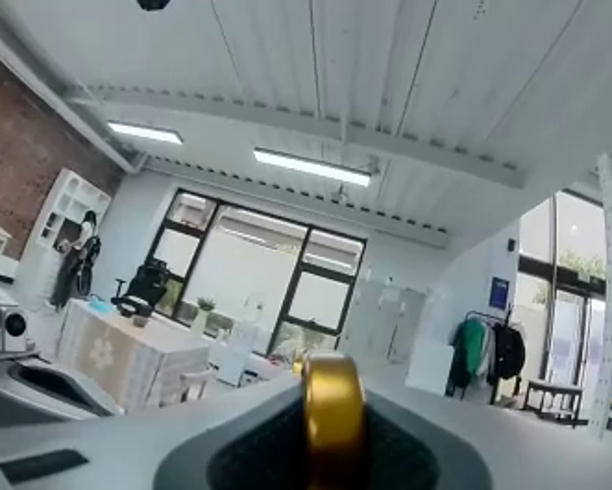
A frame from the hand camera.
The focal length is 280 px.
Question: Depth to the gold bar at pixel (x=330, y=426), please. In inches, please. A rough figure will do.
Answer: 3 inches

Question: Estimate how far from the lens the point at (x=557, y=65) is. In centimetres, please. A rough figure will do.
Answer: 103 centimetres

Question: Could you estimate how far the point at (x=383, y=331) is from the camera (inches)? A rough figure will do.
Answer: 124 inches

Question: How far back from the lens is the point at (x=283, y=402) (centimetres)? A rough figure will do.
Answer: 9 centimetres

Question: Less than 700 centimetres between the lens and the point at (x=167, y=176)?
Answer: yep

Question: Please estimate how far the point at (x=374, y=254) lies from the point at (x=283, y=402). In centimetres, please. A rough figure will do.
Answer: 366 centimetres

